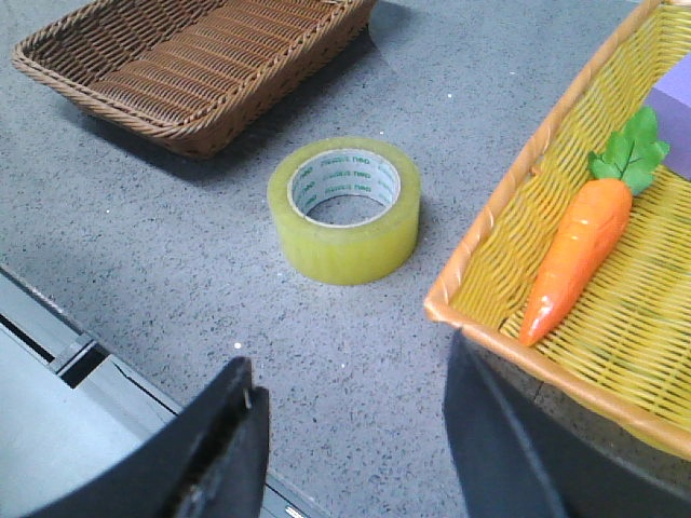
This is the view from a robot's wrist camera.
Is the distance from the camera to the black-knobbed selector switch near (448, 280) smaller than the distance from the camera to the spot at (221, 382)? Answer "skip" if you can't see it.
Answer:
skip
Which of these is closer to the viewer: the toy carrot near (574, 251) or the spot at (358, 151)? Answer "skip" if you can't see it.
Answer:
The toy carrot near (574, 251)
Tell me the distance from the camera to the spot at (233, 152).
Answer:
Around 485 mm
